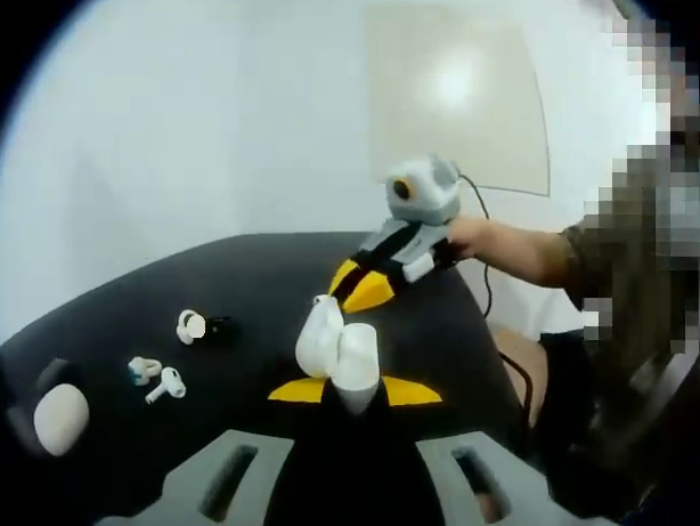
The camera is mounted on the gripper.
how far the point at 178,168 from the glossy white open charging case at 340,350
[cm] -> approximately 71.7 centimetres
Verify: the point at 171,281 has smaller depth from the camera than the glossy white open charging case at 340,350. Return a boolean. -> false
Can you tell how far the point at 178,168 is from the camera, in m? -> approximately 0.528 metres
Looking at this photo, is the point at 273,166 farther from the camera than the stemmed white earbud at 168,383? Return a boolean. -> true
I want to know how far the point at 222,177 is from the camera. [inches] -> approximately 28.1 inches
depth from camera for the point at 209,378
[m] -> approximately 0.128 metres
